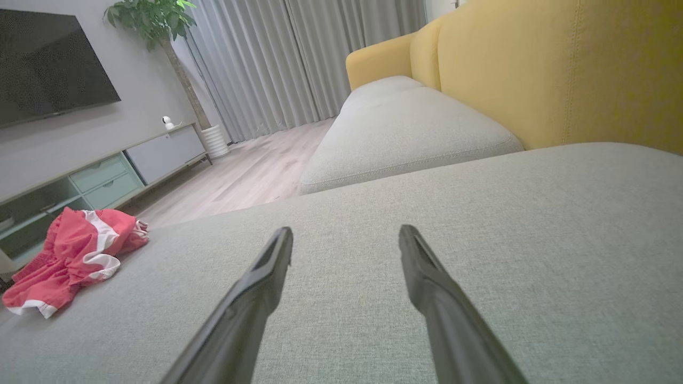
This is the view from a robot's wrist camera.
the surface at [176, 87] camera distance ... 3.15 meters.
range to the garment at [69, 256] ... 0.40 meters.
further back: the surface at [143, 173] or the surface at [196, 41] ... The surface at [196, 41].
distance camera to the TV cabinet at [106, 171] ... 1.91 meters.
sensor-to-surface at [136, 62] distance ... 2.67 meters.
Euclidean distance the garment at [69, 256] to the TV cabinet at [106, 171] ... 2.04 meters.
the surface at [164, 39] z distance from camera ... 2.82 meters.
